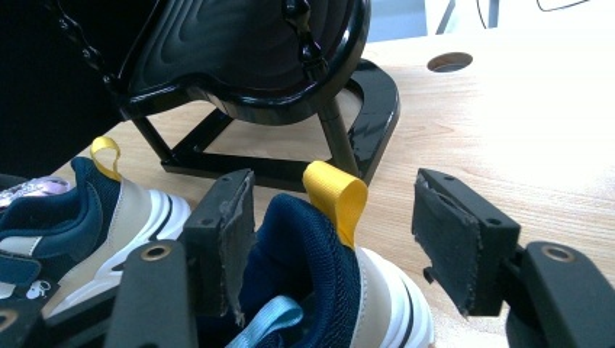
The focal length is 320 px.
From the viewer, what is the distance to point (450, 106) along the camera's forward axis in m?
0.311

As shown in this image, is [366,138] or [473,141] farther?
[366,138]

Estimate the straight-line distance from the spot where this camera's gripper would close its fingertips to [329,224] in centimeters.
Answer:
1.5

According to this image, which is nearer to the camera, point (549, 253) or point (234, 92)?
point (549, 253)

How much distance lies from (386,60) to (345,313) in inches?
15.14

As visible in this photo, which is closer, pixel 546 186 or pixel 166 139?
pixel 546 186

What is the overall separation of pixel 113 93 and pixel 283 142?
0.606 feet

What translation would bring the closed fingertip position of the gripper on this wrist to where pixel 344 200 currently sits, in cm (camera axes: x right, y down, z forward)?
(0.5, 0.4, 0.3)

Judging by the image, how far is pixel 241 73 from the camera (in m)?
0.246

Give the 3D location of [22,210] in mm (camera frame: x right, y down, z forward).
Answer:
(-226, 30, 248)

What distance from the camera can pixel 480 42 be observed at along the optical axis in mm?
383

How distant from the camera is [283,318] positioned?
0.148 meters

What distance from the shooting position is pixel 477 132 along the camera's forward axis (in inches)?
10.72

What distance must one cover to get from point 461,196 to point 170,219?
0.249 m

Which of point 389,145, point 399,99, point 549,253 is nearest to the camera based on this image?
point 549,253

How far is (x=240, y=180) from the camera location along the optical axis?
3.68 inches

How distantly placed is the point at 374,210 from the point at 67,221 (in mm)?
257

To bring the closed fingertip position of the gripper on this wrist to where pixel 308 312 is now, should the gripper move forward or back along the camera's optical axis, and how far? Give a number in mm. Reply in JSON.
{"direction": "forward", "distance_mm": 42}

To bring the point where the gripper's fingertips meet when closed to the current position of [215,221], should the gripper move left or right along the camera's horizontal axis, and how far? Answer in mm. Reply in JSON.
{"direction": "left", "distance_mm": 30}

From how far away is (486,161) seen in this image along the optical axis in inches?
9.69

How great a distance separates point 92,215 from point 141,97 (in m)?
0.119

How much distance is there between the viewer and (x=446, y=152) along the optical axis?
26.8 centimetres

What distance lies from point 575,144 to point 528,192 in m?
0.060

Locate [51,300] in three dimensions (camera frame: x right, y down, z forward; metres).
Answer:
(-0.185, 0.092, 0.226)

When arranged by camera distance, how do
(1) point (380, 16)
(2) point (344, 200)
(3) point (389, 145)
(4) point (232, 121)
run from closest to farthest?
(2) point (344, 200), (3) point (389, 145), (4) point (232, 121), (1) point (380, 16)

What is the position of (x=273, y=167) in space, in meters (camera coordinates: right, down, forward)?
(-0.033, -0.006, 0.310)

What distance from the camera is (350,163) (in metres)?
0.245
